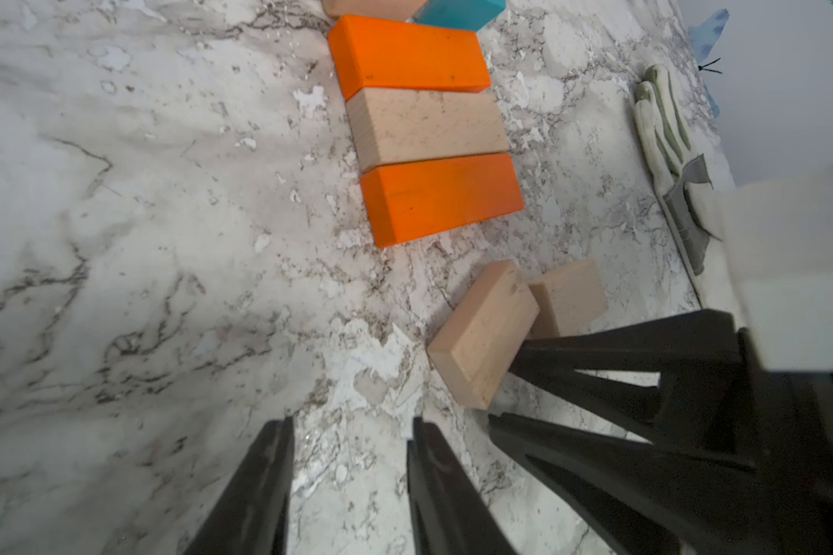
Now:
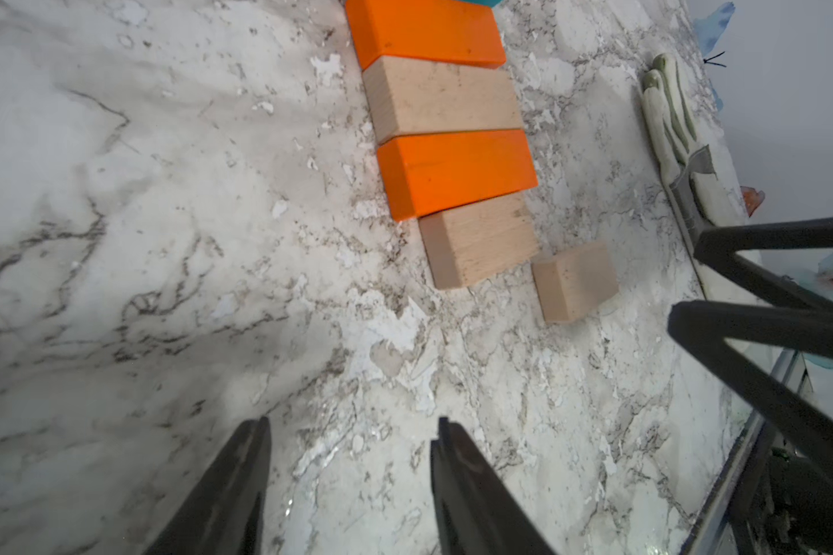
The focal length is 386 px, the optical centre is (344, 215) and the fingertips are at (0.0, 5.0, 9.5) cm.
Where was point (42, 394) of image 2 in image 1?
[24, 439]
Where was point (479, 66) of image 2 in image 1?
[463, 91]
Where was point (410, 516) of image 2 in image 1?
[395, 544]
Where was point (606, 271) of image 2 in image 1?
[595, 288]
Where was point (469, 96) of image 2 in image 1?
[452, 122]
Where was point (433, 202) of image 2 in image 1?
[415, 229]
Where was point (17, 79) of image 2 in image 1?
[2, 131]
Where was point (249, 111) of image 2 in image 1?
[232, 148]
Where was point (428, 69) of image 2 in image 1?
[411, 98]
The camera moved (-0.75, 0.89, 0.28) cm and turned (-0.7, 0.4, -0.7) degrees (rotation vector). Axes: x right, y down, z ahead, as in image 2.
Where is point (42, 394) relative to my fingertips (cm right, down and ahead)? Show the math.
In image 1: (24, 439)
Lens distortion: small
With the camera's turn undone = (24, 439) rotated by (0.7, -0.4, 0.7) degrees = (19, 430)
Disparity in y = 430 - 394 = 36 px
Pixels from centre = 430 - 215 = 215 px
Depth = (focal length * move down - pixels from centre * move ahead) / disparity = (386 * 0.89 - 215 * 0.28) / 36 = (343.54 - 60.2) / 36 = 283.34 / 36 = 7.9 cm
Right of the camera ~ -6.2 cm
Down from the camera ~ 3.4 cm
Offset = (right, down, depth) - fingertips = (-6.2, 3.4, 7.9) - (0.0, 5.0, 9.5) = (-6.2, -1.6, -1.6) cm
Between the fingers? no
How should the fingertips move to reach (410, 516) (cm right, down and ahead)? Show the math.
In image 1: (395, 544)
Lens distortion: small
With the camera's turn undone = (395, 544) rotated by (0.7, -0.4, 0.7) degrees = (388, 536)
Disparity in x = 388 - 410 = -22 px
Pixels from centre = 388 - 344 = 44 px
Depth = (focal length * move right - pixels from centre * move ahead) / disparity = (386 * (-0.75) - 44 * 0.28) / (-22) = (-289.5 - 12.32) / (-22) = -301.82 / (-22) = 13.7 cm
Right of the camera ~ 2.3 cm
Down from the camera ~ 10.1 cm
Offset = (right, down, depth) - fingertips = (2.3, 10.1, 13.7) - (0.0, 5.0, 9.5) = (2.3, 5.1, 4.2) cm
Between the fingers? no
